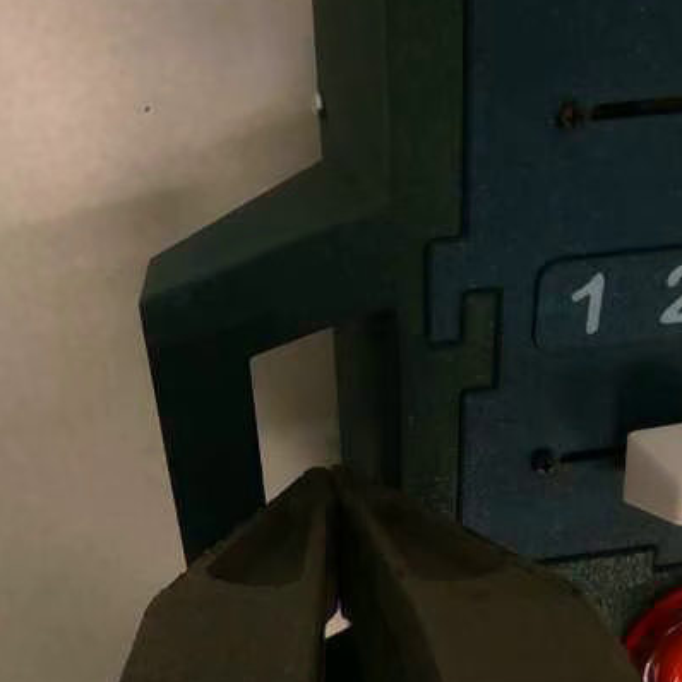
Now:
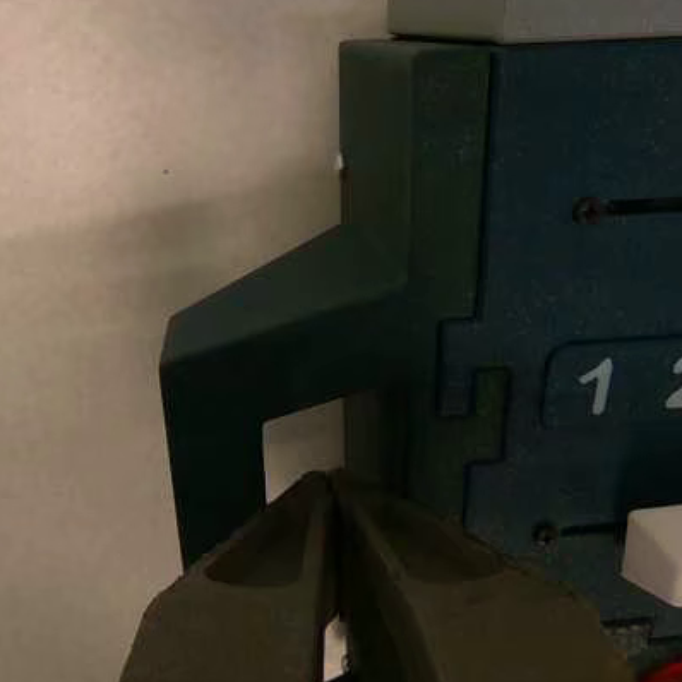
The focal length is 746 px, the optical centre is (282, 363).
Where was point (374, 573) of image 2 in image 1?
on the gripper
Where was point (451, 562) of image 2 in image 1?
on the gripper
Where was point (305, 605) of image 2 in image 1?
on the gripper
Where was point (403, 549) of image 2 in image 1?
on the gripper
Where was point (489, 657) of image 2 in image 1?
on the gripper
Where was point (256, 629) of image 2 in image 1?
on the gripper
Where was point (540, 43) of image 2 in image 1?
out of view
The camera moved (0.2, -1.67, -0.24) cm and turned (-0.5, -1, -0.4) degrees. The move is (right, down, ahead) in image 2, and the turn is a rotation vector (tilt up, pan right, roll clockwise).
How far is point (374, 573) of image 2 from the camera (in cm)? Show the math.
Same point in image 1: it moves with the camera, so can't triangulate
Estimated depth ≈ 10.2 cm
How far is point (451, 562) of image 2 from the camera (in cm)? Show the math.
Same point in image 1: it moves with the camera, so can't triangulate
Estimated depth ≈ 9.3 cm
